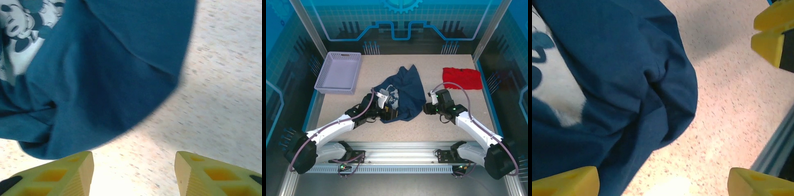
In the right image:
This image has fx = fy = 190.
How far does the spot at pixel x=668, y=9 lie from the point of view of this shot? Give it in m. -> 0.325 m
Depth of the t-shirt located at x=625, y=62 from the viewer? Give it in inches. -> 7.5 in
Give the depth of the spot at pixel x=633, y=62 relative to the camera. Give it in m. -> 0.194 m
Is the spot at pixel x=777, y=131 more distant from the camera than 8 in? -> yes
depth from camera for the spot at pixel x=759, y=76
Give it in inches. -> 16.0 in
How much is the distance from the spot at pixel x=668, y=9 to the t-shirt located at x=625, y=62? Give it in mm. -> 180 mm
